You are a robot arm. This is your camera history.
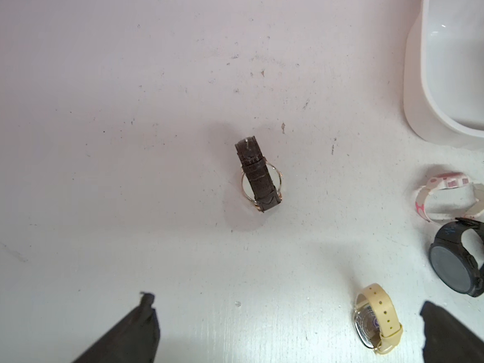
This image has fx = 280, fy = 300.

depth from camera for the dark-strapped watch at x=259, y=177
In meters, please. Approximately 0.228 m
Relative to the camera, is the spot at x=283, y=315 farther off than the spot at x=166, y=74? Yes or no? No
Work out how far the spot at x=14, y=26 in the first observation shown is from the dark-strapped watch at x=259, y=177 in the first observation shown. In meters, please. Approximately 0.326 m
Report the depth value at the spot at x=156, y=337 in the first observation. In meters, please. Approximately 0.107 m
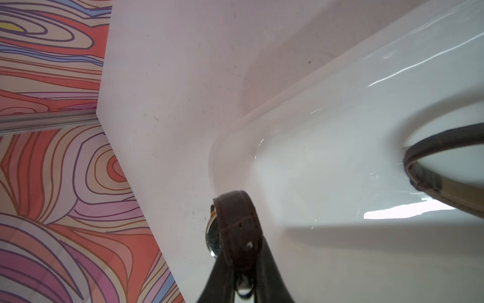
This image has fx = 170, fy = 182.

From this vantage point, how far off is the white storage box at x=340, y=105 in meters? Approximately 0.137 m
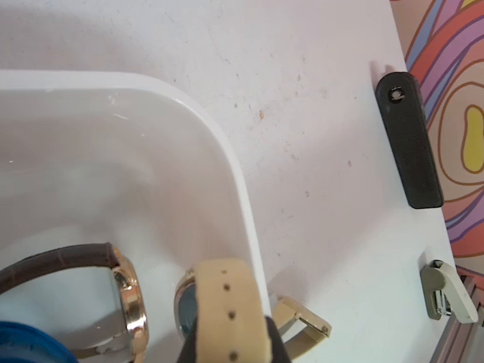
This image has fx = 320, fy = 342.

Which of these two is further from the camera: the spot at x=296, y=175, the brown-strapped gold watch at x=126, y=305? The spot at x=296, y=175
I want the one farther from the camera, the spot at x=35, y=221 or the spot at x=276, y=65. The spot at x=276, y=65
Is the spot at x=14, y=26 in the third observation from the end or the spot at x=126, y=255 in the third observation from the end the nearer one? The spot at x=126, y=255 in the third observation from the end
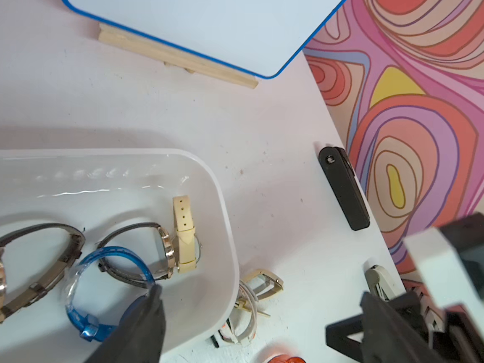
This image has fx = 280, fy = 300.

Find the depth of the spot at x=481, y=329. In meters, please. Approximately 0.150 m
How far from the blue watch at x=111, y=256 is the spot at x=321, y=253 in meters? Approximately 0.314 m
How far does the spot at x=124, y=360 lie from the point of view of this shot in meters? Approximately 0.077 m
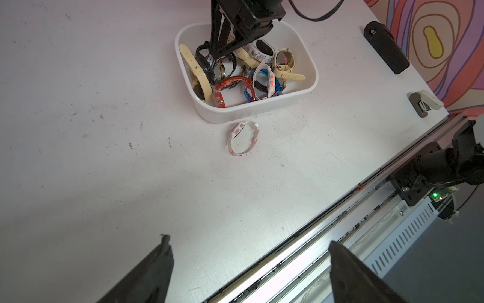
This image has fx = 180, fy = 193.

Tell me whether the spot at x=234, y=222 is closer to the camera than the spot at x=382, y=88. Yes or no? Yes
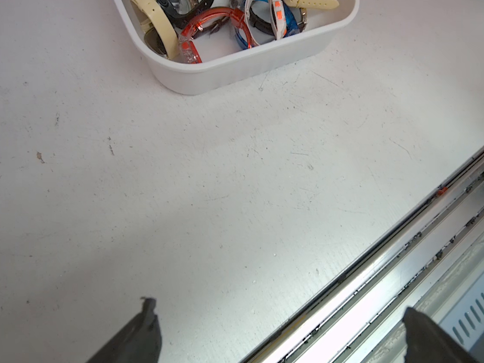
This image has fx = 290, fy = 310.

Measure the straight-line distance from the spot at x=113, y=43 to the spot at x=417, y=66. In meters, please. Approximately 0.379 m
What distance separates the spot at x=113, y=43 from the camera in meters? Approximately 0.312 m
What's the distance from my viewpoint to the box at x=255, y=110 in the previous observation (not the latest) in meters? Approximately 0.329 m
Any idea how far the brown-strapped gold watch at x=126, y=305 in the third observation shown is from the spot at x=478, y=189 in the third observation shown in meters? Approximately 0.536 m
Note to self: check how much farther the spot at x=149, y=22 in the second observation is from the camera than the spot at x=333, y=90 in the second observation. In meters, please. Approximately 0.124 m
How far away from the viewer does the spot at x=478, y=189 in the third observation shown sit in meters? Approximately 0.497 m
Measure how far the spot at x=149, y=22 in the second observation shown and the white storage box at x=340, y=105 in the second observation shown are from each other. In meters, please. Approximately 0.296 m
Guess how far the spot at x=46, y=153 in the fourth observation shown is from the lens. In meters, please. Approximately 0.221 m
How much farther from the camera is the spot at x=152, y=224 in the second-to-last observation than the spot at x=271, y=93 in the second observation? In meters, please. 0.091 m
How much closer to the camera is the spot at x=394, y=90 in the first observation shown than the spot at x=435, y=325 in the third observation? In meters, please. 0.151 m
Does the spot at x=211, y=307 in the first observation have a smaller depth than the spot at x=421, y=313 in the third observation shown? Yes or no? Yes
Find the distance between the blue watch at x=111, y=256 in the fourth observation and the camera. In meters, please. Approximately 0.283 m
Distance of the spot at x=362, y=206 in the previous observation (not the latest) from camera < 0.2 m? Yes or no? No
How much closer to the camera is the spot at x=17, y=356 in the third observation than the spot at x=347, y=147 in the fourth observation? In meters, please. 0.569 m
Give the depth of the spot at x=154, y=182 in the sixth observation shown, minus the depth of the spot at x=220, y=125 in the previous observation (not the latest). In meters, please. -0.049 m
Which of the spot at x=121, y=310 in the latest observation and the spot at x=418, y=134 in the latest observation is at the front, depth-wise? The spot at x=121, y=310 in the latest observation
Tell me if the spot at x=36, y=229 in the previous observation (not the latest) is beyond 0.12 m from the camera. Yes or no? Yes
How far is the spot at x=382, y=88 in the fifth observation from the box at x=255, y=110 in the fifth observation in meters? Approximately 0.383 m
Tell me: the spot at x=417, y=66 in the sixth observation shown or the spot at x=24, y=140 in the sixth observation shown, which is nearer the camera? The spot at x=24, y=140 in the sixth observation shown
